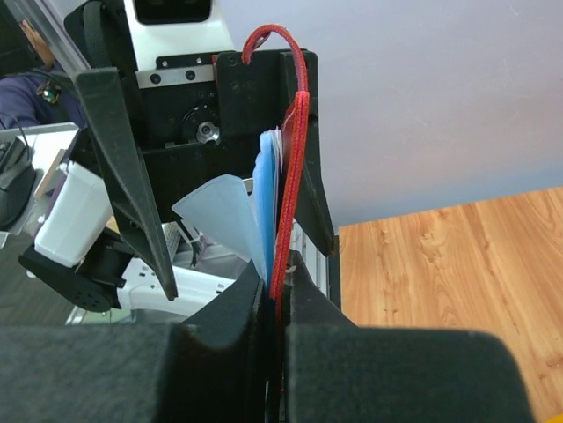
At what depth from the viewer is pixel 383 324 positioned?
23.22 inches

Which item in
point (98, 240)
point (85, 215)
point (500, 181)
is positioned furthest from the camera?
point (500, 181)

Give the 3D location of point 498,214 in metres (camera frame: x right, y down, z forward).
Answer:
(0.395, 0.006, 0.671)

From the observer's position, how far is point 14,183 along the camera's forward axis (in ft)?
1.657

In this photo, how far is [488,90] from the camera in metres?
0.606

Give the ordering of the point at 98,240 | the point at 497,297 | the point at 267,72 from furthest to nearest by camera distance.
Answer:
the point at 497,297
the point at 98,240
the point at 267,72

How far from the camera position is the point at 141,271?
1.656 feet

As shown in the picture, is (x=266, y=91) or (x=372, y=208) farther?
(x=372, y=208)

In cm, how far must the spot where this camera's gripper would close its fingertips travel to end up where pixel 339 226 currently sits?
68.5

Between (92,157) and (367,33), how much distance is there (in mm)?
432

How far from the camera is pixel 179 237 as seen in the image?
864mm

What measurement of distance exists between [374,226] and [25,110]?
102.5cm

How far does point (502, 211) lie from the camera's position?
2.205 feet

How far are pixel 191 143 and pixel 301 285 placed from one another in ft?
0.433

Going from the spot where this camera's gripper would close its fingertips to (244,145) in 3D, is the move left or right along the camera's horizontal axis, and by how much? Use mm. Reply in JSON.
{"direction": "left", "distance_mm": 21}

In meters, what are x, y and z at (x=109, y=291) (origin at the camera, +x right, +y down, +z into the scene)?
(-0.219, 0.102, 0.490)

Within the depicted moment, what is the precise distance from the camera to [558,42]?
1.807 ft

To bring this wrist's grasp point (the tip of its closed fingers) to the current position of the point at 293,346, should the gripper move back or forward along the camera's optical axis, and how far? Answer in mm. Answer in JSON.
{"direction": "back", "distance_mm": 116}

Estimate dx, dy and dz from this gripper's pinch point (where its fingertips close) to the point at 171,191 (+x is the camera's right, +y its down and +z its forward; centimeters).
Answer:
(-5.8, -2.9, 5.6)

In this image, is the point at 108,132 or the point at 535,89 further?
the point at 535,89

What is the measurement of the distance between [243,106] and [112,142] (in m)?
0.073

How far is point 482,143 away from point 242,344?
725 millimetres

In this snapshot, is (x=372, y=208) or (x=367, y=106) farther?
(x=372, y=208)

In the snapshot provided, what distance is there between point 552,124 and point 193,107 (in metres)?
0.677

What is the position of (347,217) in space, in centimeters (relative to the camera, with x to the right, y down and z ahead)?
(14.3, 1.2, 80.7)

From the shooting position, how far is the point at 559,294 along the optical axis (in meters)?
0.530

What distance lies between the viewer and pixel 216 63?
7.98 inches
